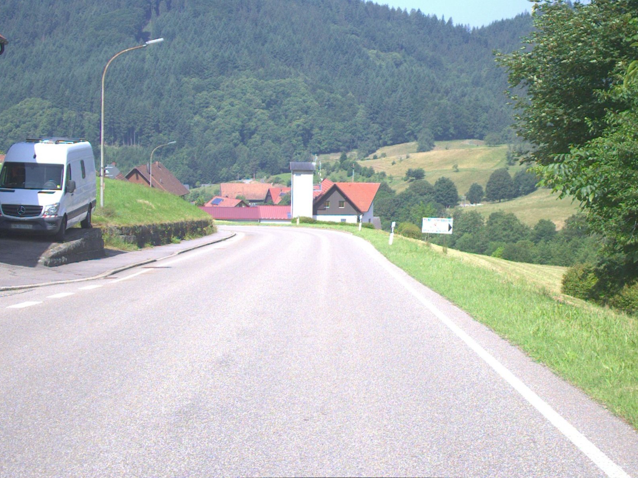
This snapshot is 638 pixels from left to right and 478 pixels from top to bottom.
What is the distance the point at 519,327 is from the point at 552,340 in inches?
81.3

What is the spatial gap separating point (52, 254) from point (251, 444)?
2534cm

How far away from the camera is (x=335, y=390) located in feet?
37.8

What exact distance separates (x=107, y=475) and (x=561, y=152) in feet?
61.0

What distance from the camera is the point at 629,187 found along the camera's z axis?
74.3 ft

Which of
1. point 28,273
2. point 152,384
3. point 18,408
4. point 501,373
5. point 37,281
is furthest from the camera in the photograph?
point 28,273

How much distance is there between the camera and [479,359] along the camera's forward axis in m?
14.0

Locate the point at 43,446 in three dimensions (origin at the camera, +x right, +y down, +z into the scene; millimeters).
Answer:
(-1745, 1308, 8694)

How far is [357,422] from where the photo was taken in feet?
31.8

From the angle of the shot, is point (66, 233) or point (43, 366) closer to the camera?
point (43, 366)

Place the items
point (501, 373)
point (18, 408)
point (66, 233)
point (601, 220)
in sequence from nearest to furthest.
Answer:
1. point (18, 408)
2. point (501, 373)
3. point (601, 220)
4. point (66, 233)

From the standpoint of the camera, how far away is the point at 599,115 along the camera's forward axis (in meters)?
23.7

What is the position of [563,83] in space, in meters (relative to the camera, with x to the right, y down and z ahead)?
(4.22, -2.67, 23.51)

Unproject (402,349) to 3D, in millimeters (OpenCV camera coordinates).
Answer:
(897, 1188, 14753)

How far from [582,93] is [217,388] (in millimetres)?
14052

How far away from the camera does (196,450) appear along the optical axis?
8.71 metres

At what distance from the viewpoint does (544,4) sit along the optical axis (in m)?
25.1

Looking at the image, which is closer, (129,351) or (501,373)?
(501,373)

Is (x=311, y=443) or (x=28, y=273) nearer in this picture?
(x=311, y=443)

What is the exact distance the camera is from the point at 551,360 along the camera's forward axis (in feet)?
45.2

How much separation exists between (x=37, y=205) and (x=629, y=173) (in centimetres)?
1920

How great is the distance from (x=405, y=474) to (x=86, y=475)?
1.83 meters

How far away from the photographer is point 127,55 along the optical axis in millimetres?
48020
